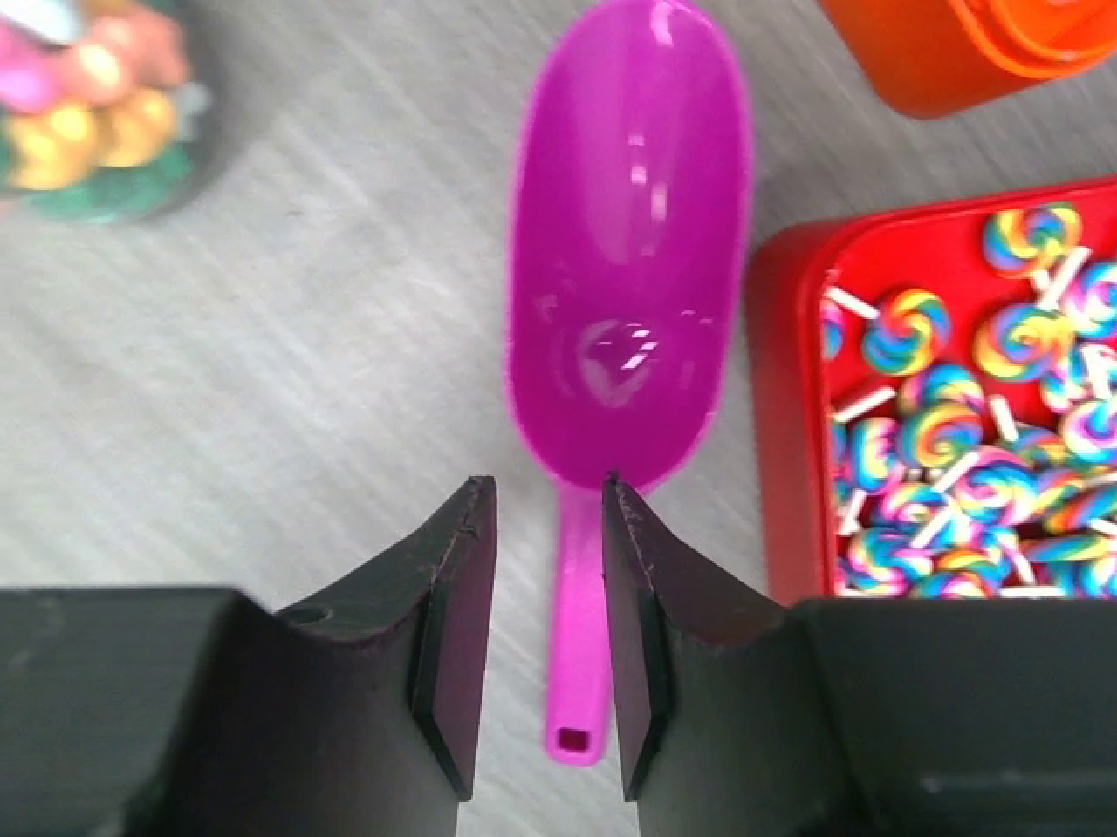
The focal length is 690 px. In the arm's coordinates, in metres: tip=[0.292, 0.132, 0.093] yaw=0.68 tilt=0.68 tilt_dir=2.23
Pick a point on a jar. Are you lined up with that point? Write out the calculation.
Jar: pixel (102, 95)
Where the gripper would land if it went straight down: (548, 458)
Offset right in the image ≈ -0.102 m
Offset up in the image ≈ 0.087 m
Image right, in the arm's axes = (cos(yaw), sin(yaw)) = (cos(0.68), sin(0.68)) = (0.778, 0.629)
Image up, in the arm's axes = (-sin(yaw), cos(yaw)) = (-0.629, 0.778)
Move = offset right · image right + offset up · image up = -0.102 · (0.778, 0.629) + 0.087 · (-0.629, 0.778) = (-0.134, 0.004) m
Goal = tip + move = (0.292, 0.132) + (-0.134, 0.004) = (0.158, 0.136) m
Length of the move = √((-0.134)² + 0.004²) = 0.134 m
Lined up (within 0.02 m)? 0.134 ≥ 0.02, so no
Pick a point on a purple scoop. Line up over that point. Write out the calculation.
Purple scoop: pixel (634, 190)
Where the gripper would land if it went straight down: (548, 458)
Offset right in the image ≈ 0.022 m
Offset up in the image ≈ 0.070 m
Image right, in the arm's axes = (cos(yaw), sin(yaw)) = (cos(0.68), sin(0.68)) = (0.778, 0.629)
Image up, in the arm's axes = (-sin(yaw), cos(yaw)) = (-0.629, 0.778)
Move = offset right · image right + offset up · image up = 0.022 · (0.778, 0.629) + 0.070 · (-0.629, 0.778) = (-0.027, 0.068) m
Goal = tip + move = (0.292, 0.132) + (-0.027, 0.068) = (0.265, 0.200) m
Length of the move = √((-0.027)² + 0.068²) = 0.073 m
Lined up already (within 0.02 m)? 0.073 ≥ 0.02, so no
